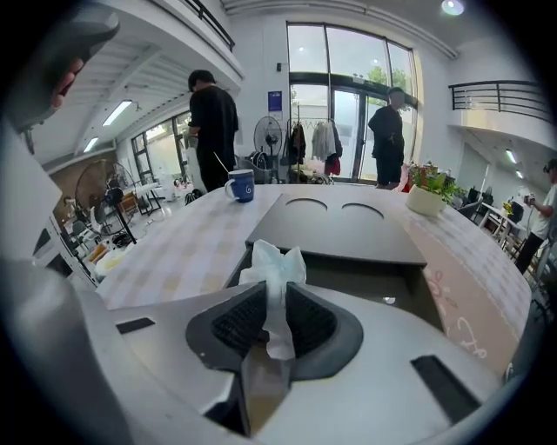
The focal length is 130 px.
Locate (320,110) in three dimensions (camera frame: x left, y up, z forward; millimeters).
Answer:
(-994, 2627, 2541)

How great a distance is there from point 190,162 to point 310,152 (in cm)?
297.1

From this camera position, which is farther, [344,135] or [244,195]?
[344,135]

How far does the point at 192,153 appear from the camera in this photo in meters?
2.60

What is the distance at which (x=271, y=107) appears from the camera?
240.8cm

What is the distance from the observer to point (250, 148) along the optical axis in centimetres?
292.3

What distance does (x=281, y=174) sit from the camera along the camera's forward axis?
10.144ft

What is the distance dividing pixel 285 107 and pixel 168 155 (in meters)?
4.00

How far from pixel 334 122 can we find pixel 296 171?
5.230ft

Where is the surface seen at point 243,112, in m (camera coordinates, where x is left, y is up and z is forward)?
(0.833, 2.501, 2.495)

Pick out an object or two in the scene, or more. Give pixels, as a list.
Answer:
- crumpled white tissue (272, 262)

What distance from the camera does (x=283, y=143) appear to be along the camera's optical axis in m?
2.80

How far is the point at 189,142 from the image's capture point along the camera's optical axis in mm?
2368

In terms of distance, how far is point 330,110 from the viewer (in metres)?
2.50

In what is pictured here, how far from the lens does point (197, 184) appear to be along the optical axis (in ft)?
9.82

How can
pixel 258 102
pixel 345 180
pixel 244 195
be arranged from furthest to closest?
pixel 345 180 > pixel 258 102 > pixel 244 195

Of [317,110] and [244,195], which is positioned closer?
[244,195]

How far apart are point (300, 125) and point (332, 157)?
979 millimetres
